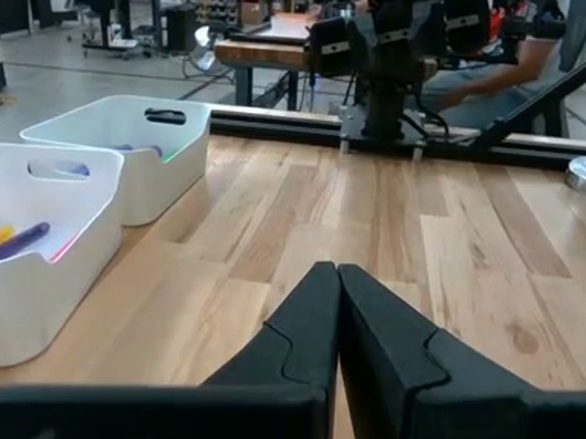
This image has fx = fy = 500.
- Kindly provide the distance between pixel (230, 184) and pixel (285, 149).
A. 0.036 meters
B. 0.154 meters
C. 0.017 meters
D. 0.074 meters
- B
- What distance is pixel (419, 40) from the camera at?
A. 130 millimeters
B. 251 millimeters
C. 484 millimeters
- C
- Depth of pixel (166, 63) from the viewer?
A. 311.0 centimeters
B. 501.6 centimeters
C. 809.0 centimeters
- B
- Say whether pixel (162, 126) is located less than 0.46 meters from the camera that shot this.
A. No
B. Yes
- A
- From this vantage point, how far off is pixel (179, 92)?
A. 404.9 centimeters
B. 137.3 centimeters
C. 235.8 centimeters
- A
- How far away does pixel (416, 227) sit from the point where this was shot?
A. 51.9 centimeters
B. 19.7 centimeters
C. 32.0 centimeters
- A
